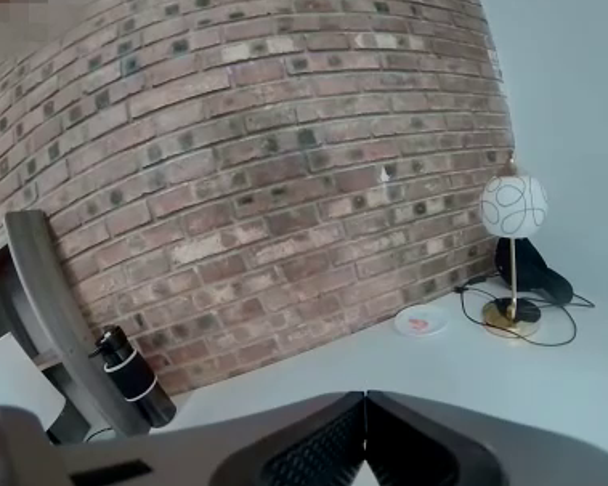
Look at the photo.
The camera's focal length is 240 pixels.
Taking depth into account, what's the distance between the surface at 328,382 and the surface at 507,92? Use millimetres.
1069 mm.
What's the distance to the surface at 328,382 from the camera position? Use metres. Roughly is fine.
0.49 m.
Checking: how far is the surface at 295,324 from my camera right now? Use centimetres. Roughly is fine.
62 cm.
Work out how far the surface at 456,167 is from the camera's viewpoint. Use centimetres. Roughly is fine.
62 cm.
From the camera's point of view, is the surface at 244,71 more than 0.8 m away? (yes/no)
No.
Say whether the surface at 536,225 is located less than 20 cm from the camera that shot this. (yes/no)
No.
